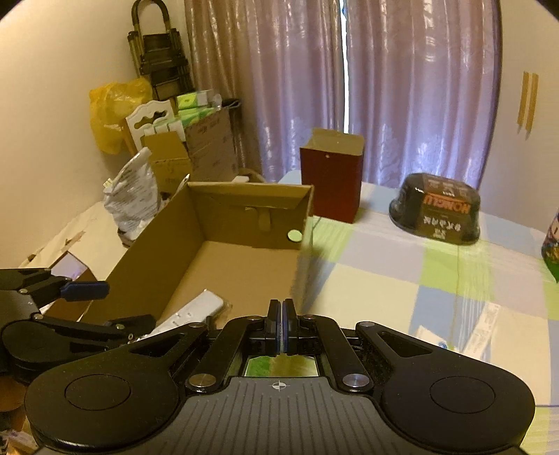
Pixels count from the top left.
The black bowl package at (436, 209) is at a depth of 42.1 cm.
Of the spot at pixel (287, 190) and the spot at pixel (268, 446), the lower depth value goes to the spot at pixel (268, 446).
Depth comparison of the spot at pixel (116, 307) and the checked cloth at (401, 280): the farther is the checked cloth at (401, 280).
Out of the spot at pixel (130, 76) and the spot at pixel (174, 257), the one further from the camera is the spot at pixel (130, 76).
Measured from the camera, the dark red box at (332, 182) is 46.2 cm away.
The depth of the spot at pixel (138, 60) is 112.9 cm.
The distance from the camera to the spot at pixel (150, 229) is 33.0 cm.
